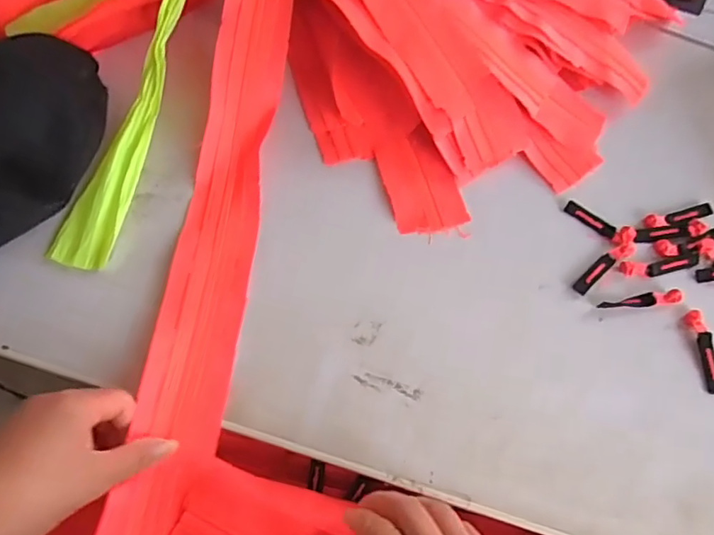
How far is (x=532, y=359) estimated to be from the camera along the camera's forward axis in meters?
0.411

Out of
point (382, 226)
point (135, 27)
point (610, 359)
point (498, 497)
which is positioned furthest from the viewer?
point (135, 27)

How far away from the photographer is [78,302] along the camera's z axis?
43.0 cm

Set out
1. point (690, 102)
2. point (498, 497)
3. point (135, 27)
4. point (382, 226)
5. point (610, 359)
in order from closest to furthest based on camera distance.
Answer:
point (498, 497)
point (610, 359)
point (382, 226)
point (690, 102)
point (135, 27)

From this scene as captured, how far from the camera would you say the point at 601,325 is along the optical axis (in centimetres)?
41.9

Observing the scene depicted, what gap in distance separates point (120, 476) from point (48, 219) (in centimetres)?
24.1

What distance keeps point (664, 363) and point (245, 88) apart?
424mm

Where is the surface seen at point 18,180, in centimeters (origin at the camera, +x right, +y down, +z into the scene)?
(-27.4, -7.1, 43.1)

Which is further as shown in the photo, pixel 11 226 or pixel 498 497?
pixel 11 226

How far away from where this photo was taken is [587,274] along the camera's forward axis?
43.7cm

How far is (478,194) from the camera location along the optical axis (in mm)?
471

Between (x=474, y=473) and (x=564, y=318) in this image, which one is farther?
(x=564, y=318)

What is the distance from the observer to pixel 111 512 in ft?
1.118

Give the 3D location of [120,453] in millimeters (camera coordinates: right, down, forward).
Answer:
(-147, 116, 331)

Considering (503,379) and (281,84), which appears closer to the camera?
(503,379)

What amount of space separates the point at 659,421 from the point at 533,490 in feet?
0.352

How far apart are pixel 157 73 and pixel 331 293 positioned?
0.872ft

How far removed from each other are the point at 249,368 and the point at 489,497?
195 mm

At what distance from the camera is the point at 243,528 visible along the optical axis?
14.09 inches

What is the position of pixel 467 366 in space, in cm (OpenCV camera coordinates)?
(8.6, 7.7, 41.1)

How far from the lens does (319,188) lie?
0.476 meters

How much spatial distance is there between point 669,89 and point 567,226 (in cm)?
19.3

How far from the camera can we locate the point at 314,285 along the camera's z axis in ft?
1.429
